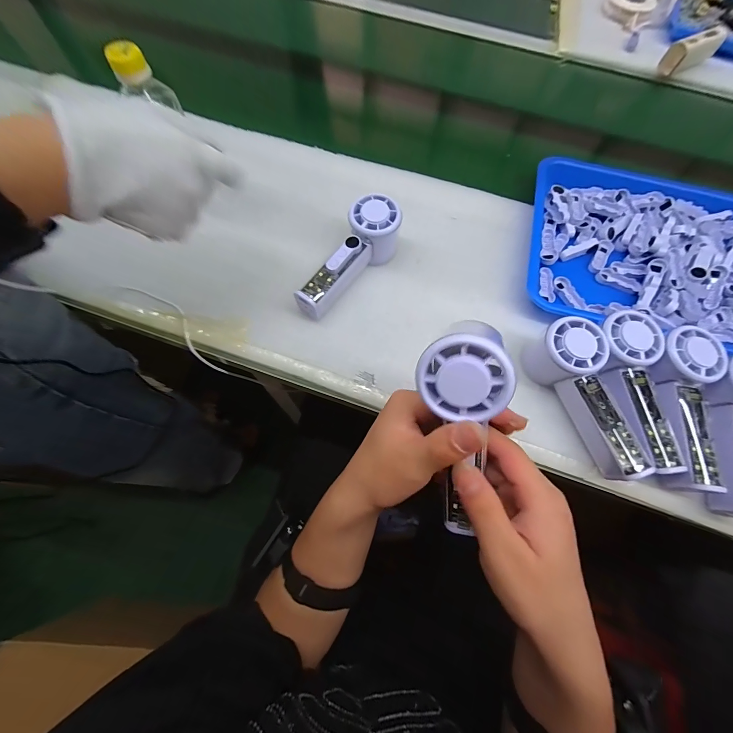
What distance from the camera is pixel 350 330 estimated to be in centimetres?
36.1

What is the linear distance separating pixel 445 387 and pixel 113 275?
0.36m

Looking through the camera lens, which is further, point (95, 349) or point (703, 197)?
point (703, 197)

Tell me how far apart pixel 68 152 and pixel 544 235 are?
45.5 centimetres

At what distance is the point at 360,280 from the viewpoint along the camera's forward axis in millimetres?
376

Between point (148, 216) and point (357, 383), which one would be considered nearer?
point (148, 216)

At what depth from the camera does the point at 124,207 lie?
21.6cm

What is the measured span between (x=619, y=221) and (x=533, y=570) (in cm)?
44.7

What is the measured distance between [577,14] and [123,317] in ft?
3.22

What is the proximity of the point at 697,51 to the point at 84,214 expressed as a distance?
93.1cm

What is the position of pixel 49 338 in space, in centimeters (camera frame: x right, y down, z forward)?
(-32.4, -2.9, 32.9)

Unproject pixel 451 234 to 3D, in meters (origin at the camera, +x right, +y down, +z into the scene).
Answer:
(0.110, -0.171, 0.418)

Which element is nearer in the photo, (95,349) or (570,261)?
(95,349)

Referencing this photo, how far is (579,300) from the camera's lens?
38.2 centimetres

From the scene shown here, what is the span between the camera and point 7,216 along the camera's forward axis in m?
0.19

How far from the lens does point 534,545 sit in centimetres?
20.2

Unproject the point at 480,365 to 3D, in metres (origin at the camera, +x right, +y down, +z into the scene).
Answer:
(0.067, -0.001, 0.190)

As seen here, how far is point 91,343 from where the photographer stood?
364mm

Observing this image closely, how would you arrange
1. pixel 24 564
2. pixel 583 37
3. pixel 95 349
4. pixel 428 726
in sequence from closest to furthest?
pixel 428 726, pixel 95 349, pixel 583 37, pixel 24 564

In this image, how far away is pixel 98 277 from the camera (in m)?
0.32

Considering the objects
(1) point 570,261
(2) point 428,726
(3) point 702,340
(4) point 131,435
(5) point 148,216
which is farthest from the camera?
(4) point 131,435

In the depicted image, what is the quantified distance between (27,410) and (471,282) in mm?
507

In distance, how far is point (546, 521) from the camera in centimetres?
20.6
